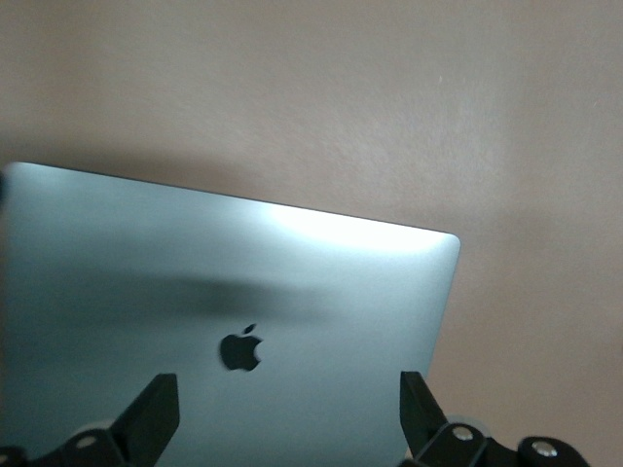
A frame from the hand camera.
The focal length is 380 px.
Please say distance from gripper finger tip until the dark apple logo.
0.116 m
